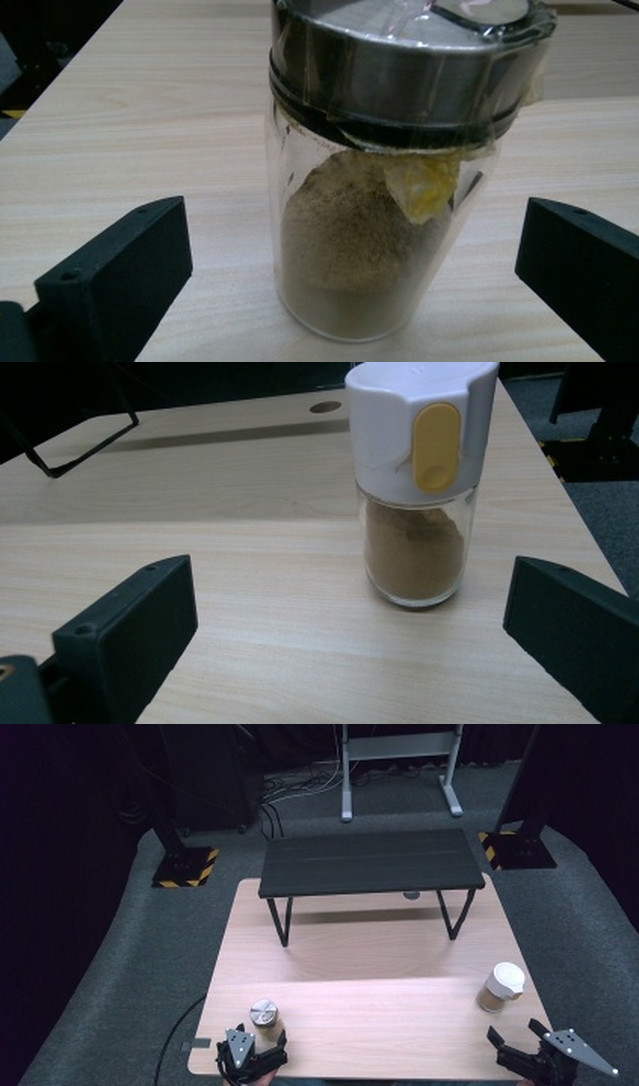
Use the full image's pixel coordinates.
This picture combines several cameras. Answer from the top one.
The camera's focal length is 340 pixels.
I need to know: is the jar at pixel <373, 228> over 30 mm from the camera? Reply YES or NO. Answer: YES
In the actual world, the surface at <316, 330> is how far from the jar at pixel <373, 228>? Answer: approx 57 mm
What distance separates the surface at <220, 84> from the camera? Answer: 248 mm, roughly.
